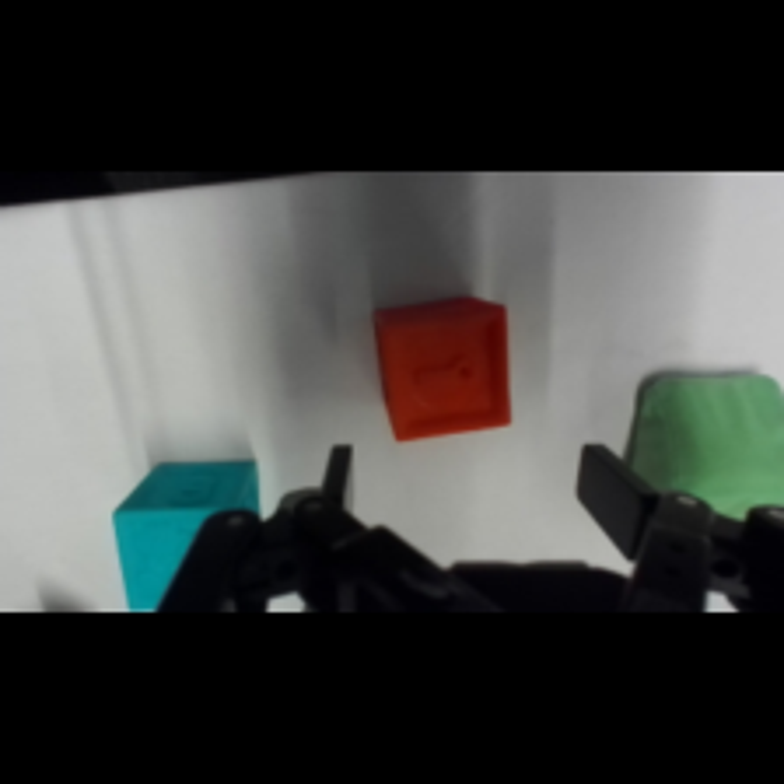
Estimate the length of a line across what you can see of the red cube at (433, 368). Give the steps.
True size ≈ 5.5 cm
Endpoints: (384, 376), (506, 358)
Size in pixels = √((506 - 384)² + (376 - 358)²) = 123 px
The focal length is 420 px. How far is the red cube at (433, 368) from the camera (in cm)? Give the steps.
Distance = focal length × true size / size in pixels = 420 × 5.5 / 123 = 18.8 cm
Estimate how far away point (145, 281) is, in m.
0.216
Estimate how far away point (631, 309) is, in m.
0.242
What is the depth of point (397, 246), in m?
0.222
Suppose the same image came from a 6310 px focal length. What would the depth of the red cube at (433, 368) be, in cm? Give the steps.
Distance = focal length × true size / size in pixels = 6310 × 5.5 / 123 = 282.2 cm
